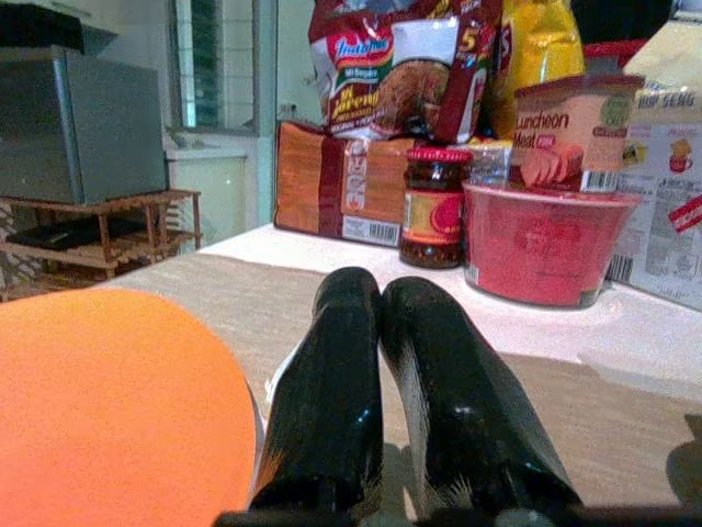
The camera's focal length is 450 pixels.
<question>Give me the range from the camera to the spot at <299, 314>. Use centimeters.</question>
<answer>29.6 cm</answer>
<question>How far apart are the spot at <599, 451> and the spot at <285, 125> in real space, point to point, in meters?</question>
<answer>0.433 m</answer>
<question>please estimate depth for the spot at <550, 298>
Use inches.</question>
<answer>12.9 in</answer>
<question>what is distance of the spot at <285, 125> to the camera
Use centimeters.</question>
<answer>50.1 cm</answer>
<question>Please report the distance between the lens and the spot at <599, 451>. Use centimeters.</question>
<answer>18.0 cm</answer>
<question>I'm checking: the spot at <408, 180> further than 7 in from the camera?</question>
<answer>Yes</answer>
